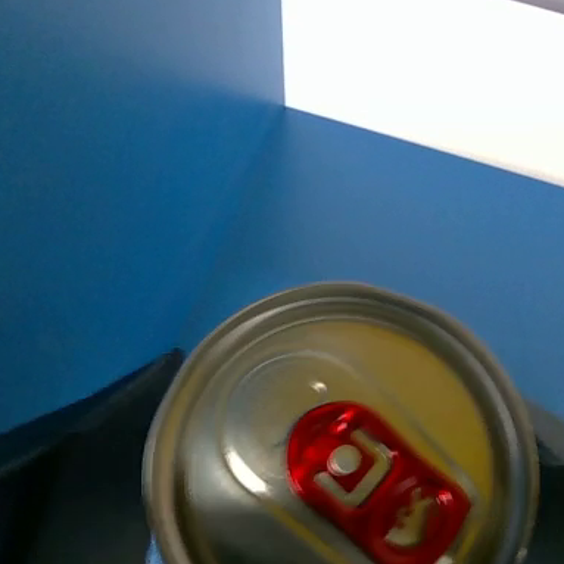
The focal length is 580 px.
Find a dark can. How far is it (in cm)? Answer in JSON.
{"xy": [342, 454], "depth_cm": 7.4}
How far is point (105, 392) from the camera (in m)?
0.11
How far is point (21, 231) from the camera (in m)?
0.11
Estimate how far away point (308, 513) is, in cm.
7.2
